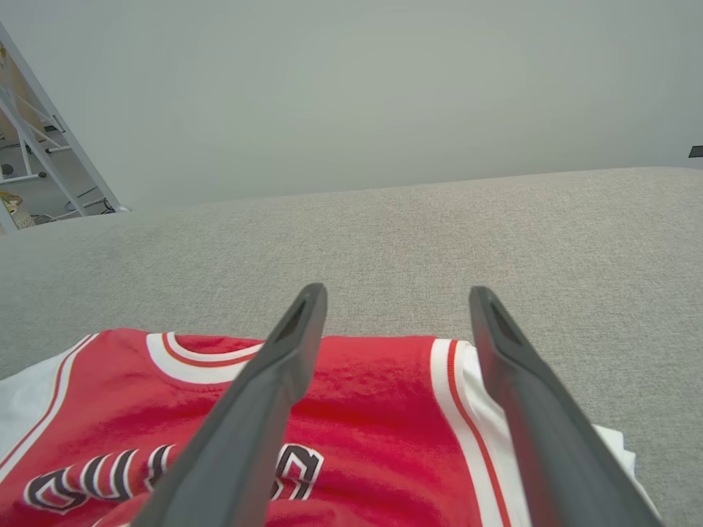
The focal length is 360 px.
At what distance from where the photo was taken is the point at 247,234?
406 millimetres

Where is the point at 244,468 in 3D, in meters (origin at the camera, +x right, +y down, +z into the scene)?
(-0.018, 0.035, 0.062)

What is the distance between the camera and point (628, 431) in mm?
178

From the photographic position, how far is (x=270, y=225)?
41.6 cm

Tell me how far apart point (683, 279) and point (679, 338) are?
64 millimetres

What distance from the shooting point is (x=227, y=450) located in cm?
6.3

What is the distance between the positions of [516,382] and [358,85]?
0.595m

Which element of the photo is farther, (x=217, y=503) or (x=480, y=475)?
(x=480, y=475)

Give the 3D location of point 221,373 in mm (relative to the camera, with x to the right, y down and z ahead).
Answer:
(-80, 69, 232)

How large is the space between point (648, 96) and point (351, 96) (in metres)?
0.461

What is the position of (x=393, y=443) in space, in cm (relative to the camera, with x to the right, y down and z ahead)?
(2.3, 9.7, 19.2)

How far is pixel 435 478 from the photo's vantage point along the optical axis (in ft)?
0.585

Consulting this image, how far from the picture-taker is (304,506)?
158 mm

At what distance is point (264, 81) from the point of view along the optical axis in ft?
1.989

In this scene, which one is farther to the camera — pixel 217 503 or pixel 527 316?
pixel 527 316

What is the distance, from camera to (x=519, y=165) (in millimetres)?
605

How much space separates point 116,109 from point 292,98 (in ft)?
1.148

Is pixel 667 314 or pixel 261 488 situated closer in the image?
pixel 261 488

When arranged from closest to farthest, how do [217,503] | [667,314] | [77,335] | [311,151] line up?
[217,503] < [667,314] < [77,335] < [311,151]

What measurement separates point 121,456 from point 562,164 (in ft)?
2.242

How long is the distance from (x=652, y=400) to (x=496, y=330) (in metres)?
0.181

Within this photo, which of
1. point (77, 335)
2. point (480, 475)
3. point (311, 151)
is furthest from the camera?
point (311, 151)

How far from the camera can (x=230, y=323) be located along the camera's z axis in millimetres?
299
